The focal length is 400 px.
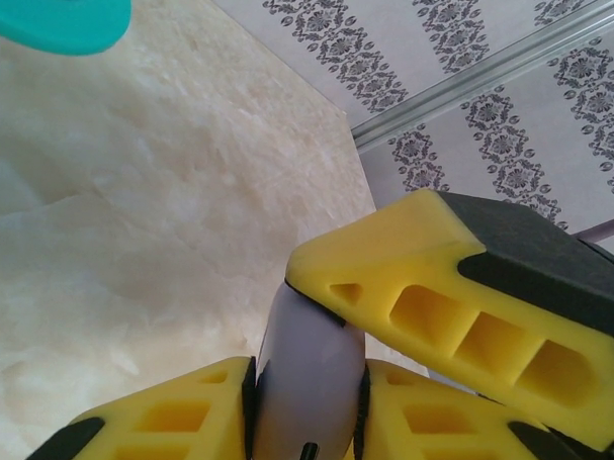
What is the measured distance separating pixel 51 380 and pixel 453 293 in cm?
16.5

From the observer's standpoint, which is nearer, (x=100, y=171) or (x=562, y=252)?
(x=562, y=252)

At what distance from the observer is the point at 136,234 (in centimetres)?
22.1

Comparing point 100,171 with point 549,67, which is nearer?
point 100,171

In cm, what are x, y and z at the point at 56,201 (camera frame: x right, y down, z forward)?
(-12.0, -1.4, 18.8)

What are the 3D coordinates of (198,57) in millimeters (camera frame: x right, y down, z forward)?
(-95, -151, 346)

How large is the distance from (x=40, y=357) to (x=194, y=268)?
0.338 ft

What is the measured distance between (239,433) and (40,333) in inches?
5.46

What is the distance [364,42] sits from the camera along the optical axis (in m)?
0.528

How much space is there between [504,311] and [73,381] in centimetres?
17.2

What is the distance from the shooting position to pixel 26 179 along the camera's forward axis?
17.9 cm

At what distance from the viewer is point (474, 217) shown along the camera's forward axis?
0.082m

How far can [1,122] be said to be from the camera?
17.9 centimetres

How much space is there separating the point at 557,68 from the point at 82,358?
0.711 meters

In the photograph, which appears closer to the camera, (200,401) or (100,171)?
(200,401)

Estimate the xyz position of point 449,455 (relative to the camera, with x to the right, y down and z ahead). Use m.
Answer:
(0.022, 0.034, 0.060)

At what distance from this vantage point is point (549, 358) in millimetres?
71

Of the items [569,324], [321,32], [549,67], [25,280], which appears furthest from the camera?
[549,67]

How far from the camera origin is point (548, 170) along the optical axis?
59.3cm

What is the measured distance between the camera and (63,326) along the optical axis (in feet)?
0.556

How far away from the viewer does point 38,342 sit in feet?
0.524

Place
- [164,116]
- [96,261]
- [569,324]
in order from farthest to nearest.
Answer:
[164,116], [96,261], [569,324]

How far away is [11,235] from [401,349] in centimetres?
17.0
